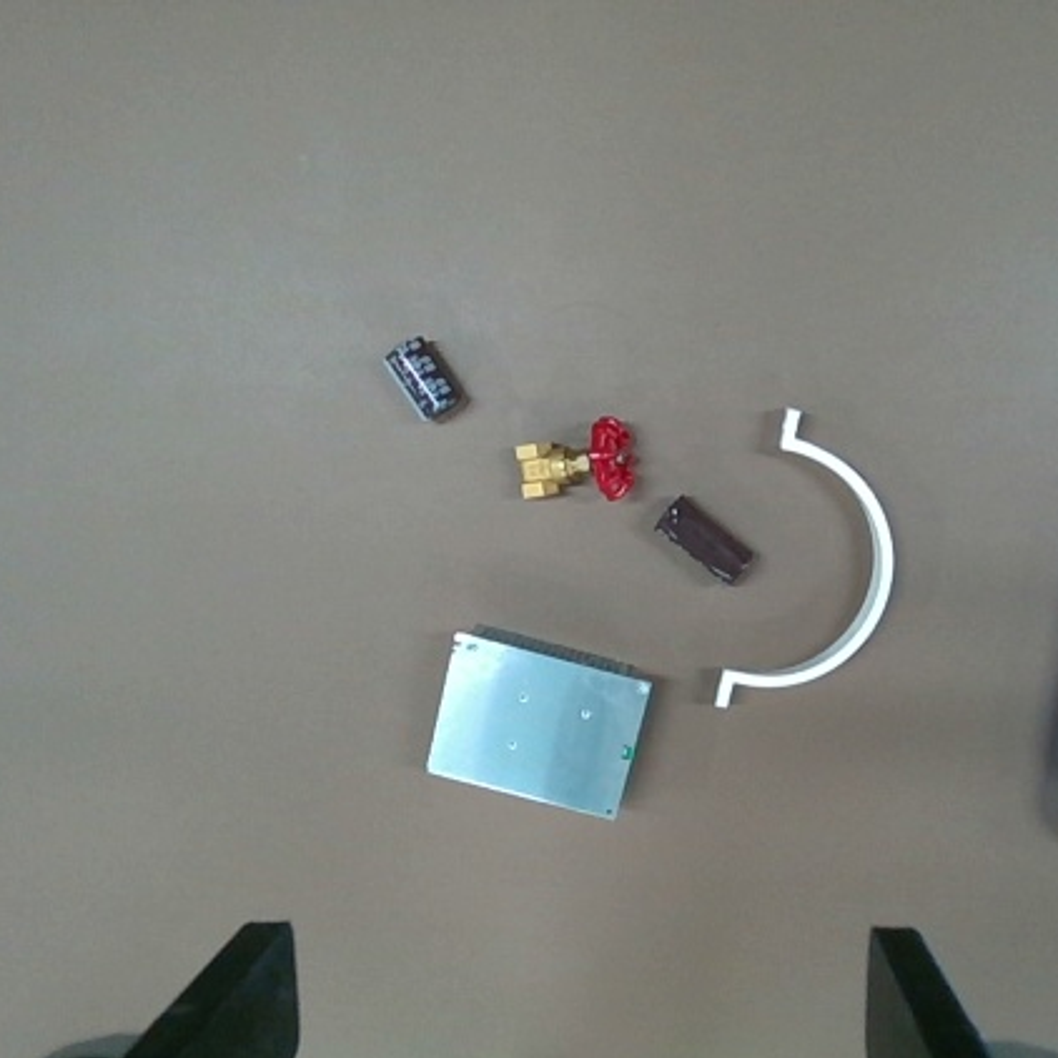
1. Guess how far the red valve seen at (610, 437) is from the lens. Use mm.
Roughly 598 millimeters
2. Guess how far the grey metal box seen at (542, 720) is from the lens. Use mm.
Roughly 634 millimeters
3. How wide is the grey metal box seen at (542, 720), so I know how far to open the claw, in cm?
Roughly 12.9 centimeters
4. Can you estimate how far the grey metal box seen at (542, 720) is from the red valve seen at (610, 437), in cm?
Roughly 18.7 centimeters
